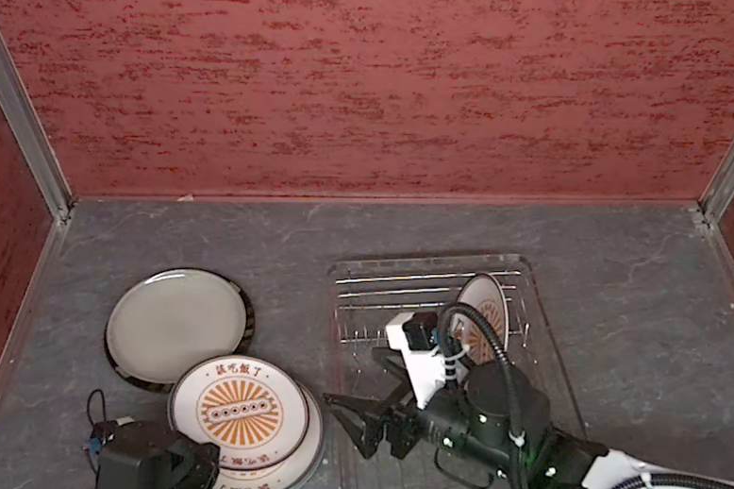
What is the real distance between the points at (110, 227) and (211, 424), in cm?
50.4
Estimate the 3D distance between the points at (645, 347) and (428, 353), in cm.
54.3
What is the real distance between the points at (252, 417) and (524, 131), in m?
0.658
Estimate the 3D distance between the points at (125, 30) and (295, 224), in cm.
41.5
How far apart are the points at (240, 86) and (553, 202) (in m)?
0.602
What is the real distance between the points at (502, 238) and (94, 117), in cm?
72.8
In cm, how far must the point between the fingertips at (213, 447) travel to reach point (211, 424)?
3.3
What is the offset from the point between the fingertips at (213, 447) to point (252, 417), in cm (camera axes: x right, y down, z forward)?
4.0, -2.6, 4.9
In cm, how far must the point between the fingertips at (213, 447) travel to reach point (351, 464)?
18.4
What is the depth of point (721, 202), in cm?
125.8
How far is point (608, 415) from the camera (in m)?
0.981
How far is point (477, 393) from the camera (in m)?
0.612
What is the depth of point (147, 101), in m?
1.120
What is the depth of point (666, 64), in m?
1.066
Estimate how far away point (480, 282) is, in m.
0.961
